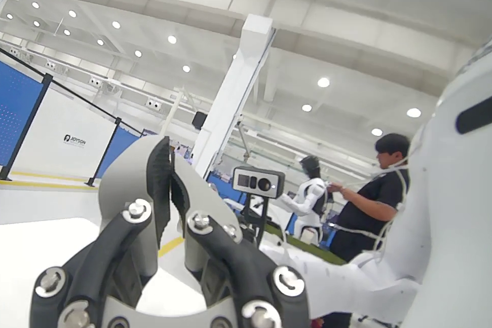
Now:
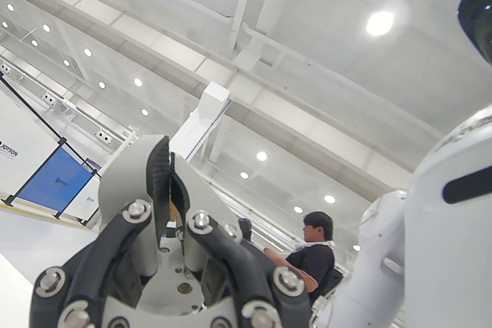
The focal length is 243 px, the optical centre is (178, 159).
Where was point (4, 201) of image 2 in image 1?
[86, 183]
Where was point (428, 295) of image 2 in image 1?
[445, 224]
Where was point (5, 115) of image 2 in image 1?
[66, 110]
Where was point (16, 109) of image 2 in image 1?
[72, 102]
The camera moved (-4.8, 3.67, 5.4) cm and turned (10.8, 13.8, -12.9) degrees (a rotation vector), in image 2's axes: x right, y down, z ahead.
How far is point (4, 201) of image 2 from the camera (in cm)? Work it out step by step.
In image 1: (86, 183)
Lens distortion: small
With the camera's turn undone = (86, 183) rotated by (-10.8, -13.8, 12.9) degrees = (-3, 205)
Disparity in x = -3 - 4 = -7 px, too small to triangulate
Depth by eye ~ 314.3 cm
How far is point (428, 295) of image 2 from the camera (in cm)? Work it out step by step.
In image 1: (445, 224)
Lens distortion: too large to triangulate
Depth by eye ~ 20.4 cm
